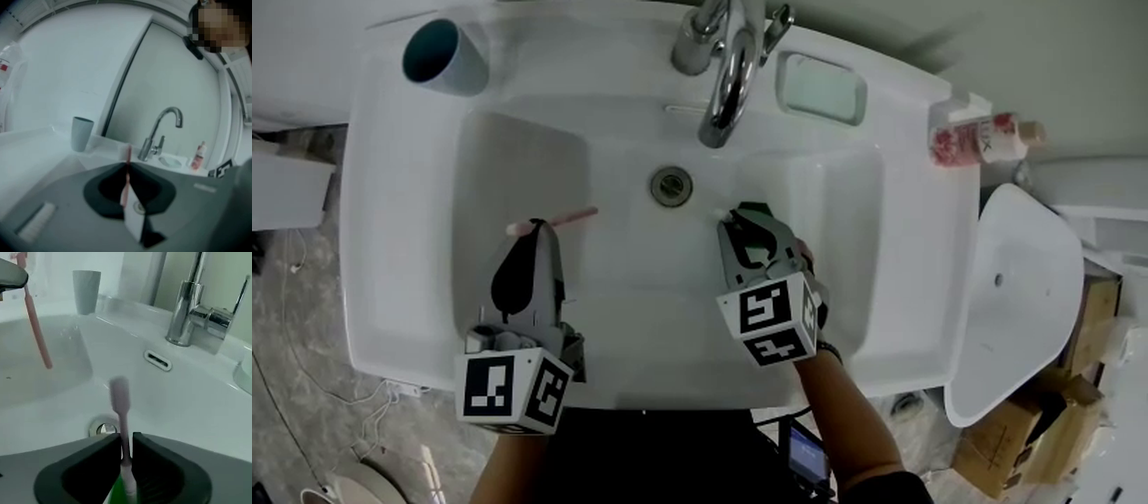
estimated depth of the green-handled brush at (126, 452) (mm): 105
the spot at (234, 259) camera distance (mm): 225
larger camera distance the spot at (38, 335) or the spot at (127, 314): spot at (127, 314)
